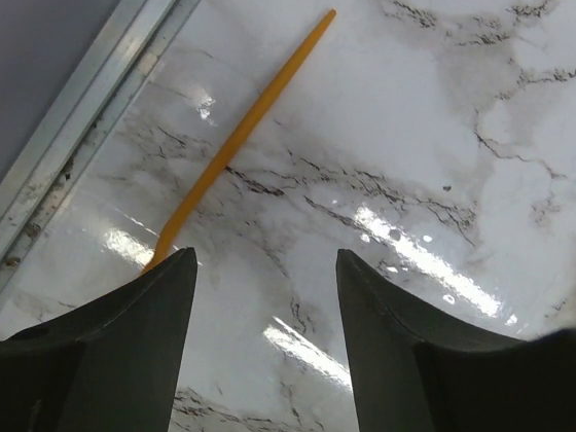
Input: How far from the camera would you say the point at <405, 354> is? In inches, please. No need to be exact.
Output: 3 inches
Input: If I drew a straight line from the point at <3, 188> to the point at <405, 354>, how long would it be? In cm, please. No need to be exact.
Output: 20 centimeters
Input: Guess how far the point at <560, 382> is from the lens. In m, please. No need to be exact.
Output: 0.04 meters
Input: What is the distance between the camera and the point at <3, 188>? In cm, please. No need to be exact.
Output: 19 centimeters
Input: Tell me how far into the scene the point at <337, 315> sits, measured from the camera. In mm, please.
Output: 206 millimeters
